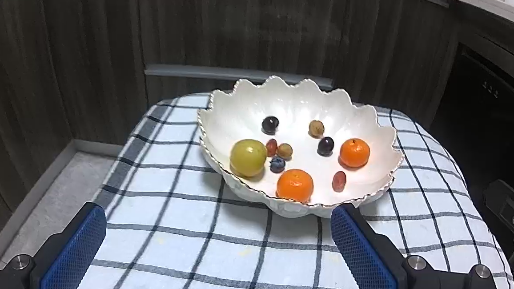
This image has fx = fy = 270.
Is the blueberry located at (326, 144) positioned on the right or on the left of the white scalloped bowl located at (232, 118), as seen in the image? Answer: right
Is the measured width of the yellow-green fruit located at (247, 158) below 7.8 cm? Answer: yep
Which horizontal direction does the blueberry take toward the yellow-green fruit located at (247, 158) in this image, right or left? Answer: left
